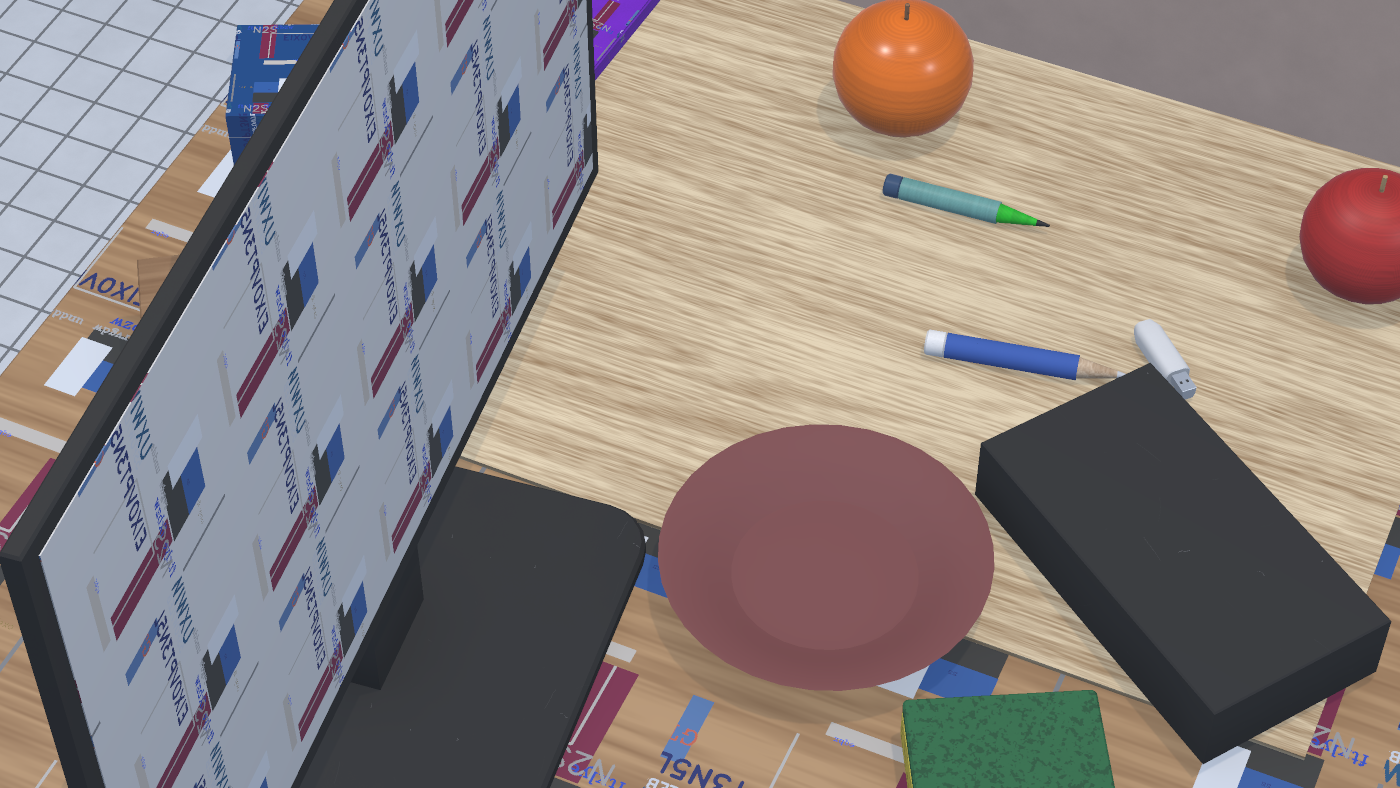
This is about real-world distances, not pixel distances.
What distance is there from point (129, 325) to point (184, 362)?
1.733ft

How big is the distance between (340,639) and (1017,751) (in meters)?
0.308

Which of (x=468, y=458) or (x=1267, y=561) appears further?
(x=468, y=458)

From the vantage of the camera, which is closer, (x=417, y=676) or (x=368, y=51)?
(x=368, y=51)

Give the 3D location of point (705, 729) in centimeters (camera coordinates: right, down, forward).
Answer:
(0.3, 15.5, 132.0)

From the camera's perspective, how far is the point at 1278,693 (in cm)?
129.5

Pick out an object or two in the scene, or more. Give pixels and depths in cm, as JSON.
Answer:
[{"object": "plug", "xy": [1164, 356], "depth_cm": 145.1}]

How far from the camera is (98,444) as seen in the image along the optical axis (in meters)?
0.919

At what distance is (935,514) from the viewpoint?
1384mm

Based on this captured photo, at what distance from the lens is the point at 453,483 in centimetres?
140.3

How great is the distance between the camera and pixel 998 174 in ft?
5.099

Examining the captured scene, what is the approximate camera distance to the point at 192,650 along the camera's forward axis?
1044 mm

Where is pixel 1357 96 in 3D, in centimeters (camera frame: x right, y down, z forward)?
(43.4, -19.6, 189.0)

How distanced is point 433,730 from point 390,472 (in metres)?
0.146

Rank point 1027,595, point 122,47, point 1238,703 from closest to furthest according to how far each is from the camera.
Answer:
point 1238,703 → point 1027,595 → point 122,47

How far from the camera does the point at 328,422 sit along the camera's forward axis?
113.2 centimetres

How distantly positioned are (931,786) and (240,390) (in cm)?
40.1

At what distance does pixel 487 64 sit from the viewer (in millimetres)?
1224
